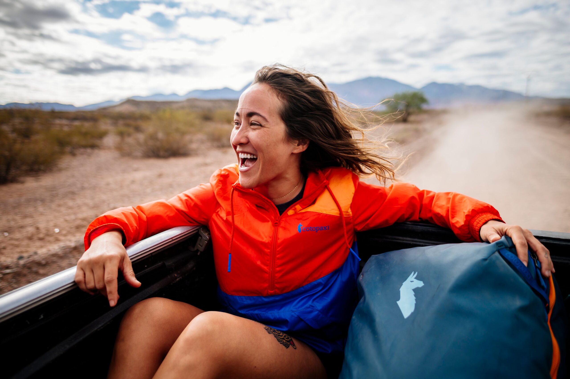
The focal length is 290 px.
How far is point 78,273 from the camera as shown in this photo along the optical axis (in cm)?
108

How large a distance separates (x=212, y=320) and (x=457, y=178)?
7498mm

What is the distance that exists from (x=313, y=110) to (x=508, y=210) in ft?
16.8

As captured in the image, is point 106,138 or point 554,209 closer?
point 554,209

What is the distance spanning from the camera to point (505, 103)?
4784 centimetres

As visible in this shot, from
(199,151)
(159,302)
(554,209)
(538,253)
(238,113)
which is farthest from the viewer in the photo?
(199,151)

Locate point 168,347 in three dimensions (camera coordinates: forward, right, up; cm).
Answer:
(128, -52, -70)

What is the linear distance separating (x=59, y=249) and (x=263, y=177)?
3.30 metres

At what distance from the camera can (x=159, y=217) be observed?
1.50 m

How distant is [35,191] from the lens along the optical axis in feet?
18.6

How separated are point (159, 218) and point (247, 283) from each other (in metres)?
0.57

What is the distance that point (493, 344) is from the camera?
32.8 inches

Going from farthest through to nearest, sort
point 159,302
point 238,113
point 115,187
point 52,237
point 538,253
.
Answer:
1. point 115,187
2. point 52,237
3. point 238,113
4. point 159,302
5. point 538,253

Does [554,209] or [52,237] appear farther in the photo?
[554,209]

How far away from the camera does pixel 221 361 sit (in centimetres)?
108

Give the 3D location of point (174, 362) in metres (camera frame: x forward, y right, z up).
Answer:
(1.02, -0.39, -0.61)

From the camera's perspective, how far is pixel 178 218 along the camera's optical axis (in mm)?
1562

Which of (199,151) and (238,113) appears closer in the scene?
(238,113)

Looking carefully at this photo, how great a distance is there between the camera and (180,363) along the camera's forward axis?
3.33 feet

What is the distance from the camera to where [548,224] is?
4.57 metres

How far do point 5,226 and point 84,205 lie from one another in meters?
1.11

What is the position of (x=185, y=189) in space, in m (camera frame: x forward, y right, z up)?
(6.14, -2.12, 0.00)

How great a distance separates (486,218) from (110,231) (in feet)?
5.63
